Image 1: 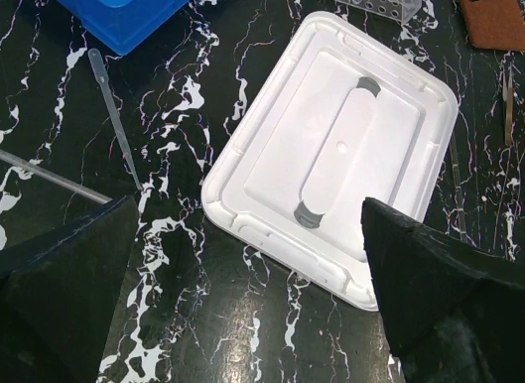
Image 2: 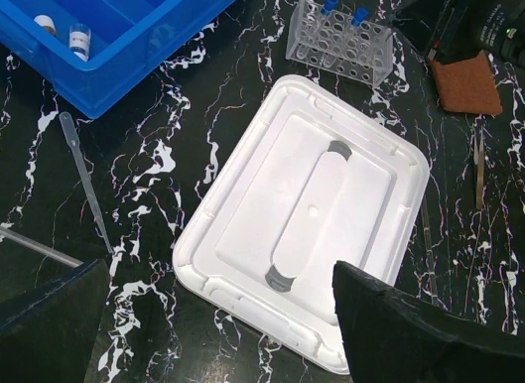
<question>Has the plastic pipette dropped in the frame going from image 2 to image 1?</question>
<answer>No</answer>
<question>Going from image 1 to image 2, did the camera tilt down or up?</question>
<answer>Up</answer>
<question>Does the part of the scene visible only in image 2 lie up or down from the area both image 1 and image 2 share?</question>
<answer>Up</answer>
